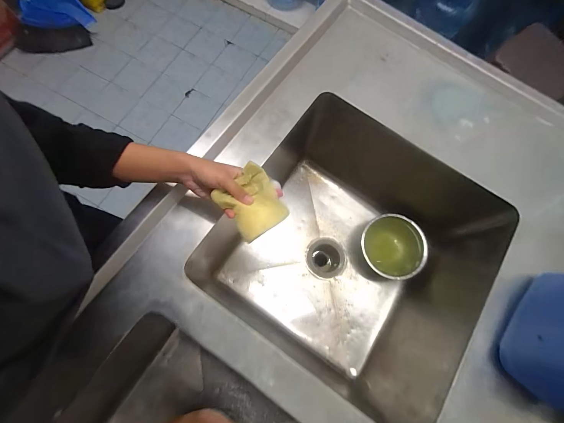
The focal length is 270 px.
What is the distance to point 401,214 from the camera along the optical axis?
2.405ft

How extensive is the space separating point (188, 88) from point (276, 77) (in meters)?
1.155

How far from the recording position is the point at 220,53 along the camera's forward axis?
5.157 ft

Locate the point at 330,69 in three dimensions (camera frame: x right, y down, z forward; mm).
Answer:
(102, -299, 559)

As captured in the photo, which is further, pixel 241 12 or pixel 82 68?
pixel 241 12

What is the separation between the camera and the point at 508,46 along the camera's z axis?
1.044 meters

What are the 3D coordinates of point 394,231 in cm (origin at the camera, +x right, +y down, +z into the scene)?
(31.0, 5.6, 73.1)

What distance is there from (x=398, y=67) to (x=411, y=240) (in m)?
0.431

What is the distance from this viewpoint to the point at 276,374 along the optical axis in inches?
15.93

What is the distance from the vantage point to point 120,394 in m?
0.508

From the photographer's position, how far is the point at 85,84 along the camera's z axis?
1.458 metres

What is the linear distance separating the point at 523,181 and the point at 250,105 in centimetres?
56.6

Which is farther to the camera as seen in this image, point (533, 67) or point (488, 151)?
point (533, 67)

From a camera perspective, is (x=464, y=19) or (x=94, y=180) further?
(x=464, y=19)

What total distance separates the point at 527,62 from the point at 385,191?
88.8cm

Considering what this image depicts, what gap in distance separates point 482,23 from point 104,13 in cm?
206.8

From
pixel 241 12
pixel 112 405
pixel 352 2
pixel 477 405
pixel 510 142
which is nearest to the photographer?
pixel 477 405

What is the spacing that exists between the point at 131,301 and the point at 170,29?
1.656 meters

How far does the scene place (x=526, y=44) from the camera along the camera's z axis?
1012mm

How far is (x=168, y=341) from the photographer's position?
0.662 meters

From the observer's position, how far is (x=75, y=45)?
158.8cm

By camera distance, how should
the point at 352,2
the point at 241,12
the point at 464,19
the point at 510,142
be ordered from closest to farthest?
the point at 510,142 < the point at 352,2 < the point at 464,19 < the point at 241,12

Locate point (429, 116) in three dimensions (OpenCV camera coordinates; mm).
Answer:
(305, -197, 549)
